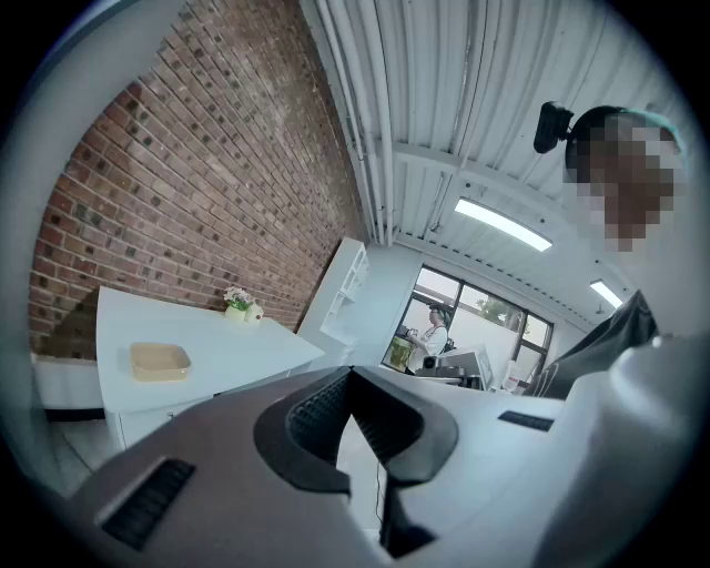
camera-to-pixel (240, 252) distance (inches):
34
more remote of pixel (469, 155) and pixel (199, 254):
pixel (469, 155)
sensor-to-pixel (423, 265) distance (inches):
115
